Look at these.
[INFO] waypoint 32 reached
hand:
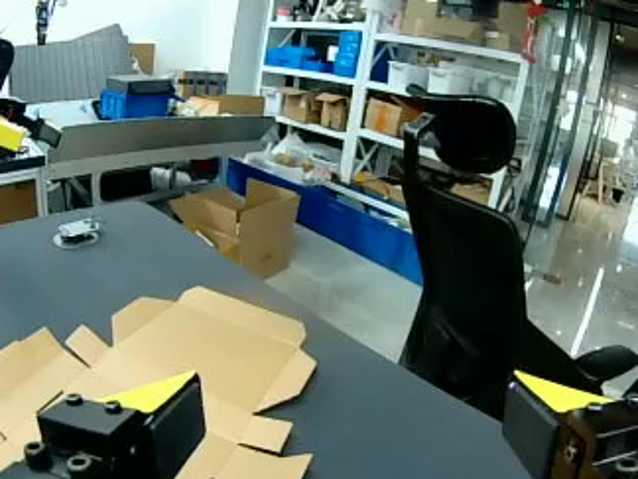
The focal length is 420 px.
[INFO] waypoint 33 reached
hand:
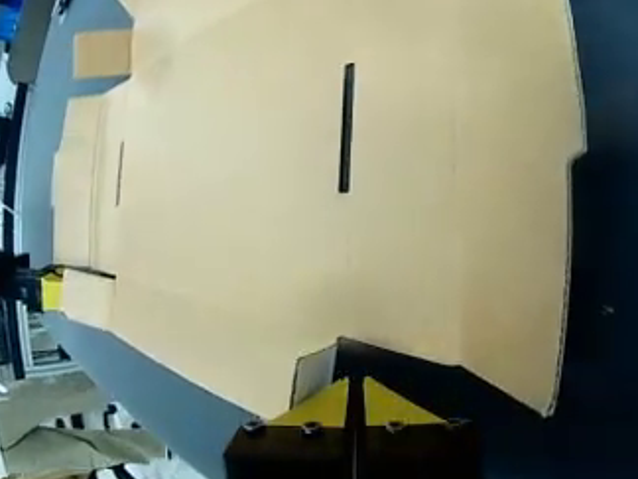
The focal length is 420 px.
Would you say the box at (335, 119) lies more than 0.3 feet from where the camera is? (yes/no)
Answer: Yes
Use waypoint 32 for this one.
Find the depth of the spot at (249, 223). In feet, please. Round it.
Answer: 6
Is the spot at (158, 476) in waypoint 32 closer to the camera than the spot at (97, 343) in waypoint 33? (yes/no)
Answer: Yes
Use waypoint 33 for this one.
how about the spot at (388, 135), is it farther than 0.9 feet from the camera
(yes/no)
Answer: No
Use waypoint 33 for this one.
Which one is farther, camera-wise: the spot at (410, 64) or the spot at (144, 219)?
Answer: spot at (144, 219)
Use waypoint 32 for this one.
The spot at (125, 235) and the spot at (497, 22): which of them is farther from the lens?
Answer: spot at (497, 22)
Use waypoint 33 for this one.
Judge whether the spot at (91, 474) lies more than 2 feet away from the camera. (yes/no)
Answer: Yes
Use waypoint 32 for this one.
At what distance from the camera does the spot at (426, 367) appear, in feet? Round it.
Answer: 3
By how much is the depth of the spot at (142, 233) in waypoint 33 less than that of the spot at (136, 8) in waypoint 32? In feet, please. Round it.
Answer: 9
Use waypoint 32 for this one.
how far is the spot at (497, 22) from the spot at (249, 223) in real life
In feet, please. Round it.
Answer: 6
